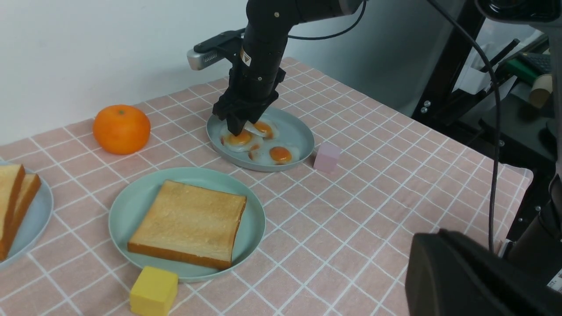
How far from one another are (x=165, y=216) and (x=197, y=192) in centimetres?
6.4

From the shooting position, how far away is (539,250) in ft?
1.553

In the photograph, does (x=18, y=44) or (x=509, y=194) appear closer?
(x=18, y=44)

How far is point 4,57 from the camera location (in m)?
0.508

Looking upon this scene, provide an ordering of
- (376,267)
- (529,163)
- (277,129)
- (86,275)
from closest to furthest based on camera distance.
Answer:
1. (86,275)
2. (376,267)
3. (277,129)
4. (529,163)

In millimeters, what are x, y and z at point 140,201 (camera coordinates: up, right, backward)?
(-53, -198, -547)

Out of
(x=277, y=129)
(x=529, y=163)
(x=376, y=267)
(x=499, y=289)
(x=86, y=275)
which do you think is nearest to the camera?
(x=499, y=289)

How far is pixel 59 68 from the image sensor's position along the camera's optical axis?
1.881ft

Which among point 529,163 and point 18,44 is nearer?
point 18,44

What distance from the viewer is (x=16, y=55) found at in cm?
51.8

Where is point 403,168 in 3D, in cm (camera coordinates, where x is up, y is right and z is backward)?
(-1.1, 22.9, -76.4)

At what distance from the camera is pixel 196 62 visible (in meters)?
0.554

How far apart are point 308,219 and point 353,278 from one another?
11.3cm

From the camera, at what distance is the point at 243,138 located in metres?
0.659

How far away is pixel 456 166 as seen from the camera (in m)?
0.812

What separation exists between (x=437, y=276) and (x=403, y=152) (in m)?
0.750

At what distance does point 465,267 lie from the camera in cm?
9.6

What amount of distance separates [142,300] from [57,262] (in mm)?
123

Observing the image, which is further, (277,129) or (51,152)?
(277,129)

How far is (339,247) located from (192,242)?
0.703 ft

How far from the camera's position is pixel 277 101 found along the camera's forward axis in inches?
33.55

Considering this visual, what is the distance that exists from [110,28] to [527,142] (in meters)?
0.964

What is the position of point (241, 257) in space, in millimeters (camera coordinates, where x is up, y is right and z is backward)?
(-120, -53, -499)
